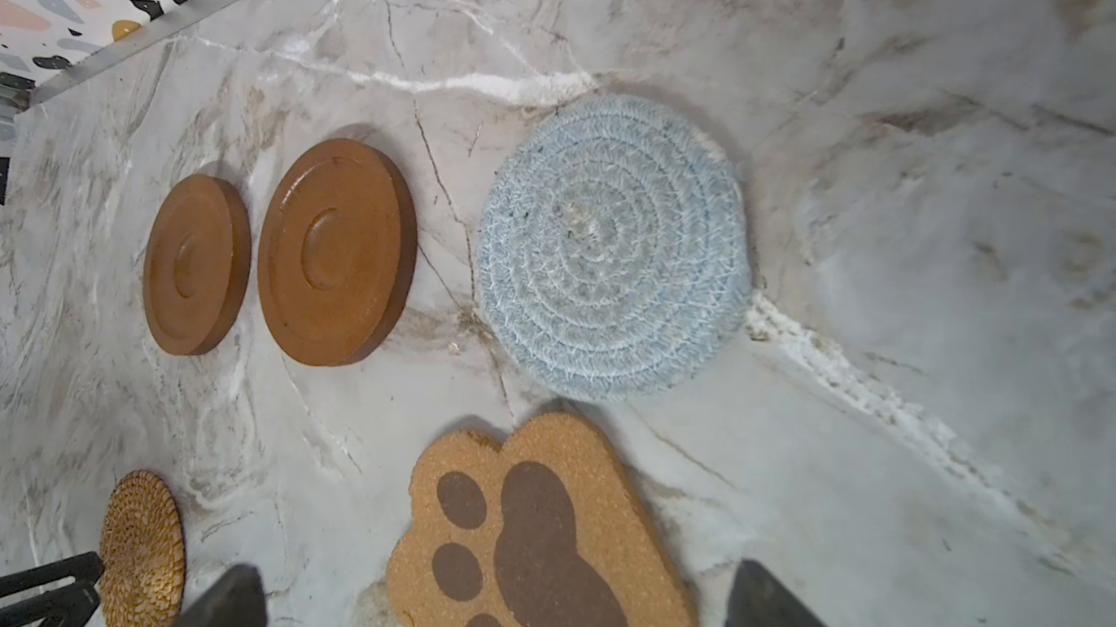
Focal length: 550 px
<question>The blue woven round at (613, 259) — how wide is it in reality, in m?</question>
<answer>0.101</answer>
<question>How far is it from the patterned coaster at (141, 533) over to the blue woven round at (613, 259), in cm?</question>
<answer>35.0</answer>
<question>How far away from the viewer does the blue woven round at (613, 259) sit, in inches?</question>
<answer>7.7</answer>
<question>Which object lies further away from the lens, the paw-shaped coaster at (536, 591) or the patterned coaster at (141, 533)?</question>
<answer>patterned coaster</answer>
